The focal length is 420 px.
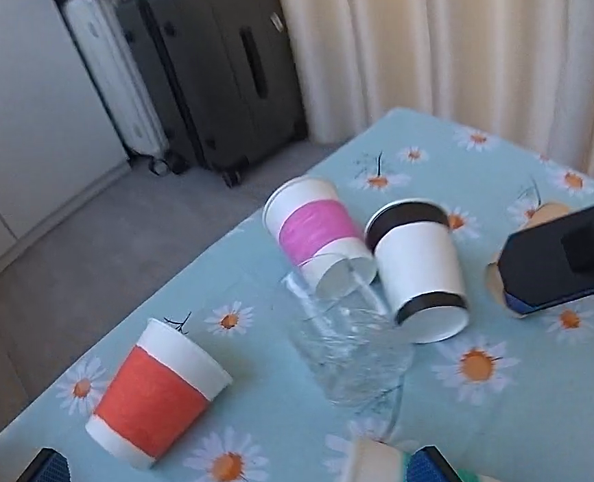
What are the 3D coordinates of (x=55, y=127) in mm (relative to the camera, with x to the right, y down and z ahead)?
(-781, -423, 1236)

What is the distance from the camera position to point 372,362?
0.263 meters

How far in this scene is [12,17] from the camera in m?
0.977

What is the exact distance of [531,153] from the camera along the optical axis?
0.498m

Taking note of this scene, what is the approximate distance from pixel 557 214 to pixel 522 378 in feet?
0.455

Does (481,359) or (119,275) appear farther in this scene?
(119,275)

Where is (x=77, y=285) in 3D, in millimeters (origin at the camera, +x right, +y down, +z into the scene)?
(-624, 107, 1094)

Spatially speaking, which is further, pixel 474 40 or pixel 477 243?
pixel 474 40

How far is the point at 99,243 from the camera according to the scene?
3.992 feet

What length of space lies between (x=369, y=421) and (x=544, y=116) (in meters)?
0.875

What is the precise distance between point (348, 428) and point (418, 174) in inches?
12.39

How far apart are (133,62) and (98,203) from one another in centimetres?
53.0

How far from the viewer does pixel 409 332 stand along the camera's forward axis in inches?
11.95

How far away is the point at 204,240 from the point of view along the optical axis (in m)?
1.143

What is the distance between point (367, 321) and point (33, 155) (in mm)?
1356

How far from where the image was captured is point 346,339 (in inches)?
10.24

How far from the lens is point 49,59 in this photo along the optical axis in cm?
113.2

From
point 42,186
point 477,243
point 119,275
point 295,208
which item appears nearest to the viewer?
point 295,208

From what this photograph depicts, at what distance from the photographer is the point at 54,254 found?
1.227m

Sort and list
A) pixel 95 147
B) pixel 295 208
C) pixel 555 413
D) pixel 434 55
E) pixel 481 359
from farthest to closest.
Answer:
pixel 95 147
pixel 434 55
pixel 295 208
pixel 481 359
pixel 555 413

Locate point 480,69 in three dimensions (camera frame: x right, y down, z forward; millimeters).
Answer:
(454, -441, 922)

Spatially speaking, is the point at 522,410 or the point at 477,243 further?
the point at 477,243

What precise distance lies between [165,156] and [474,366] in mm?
1314
